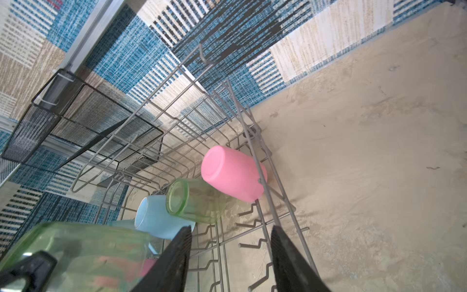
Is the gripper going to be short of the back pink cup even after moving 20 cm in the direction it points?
No.
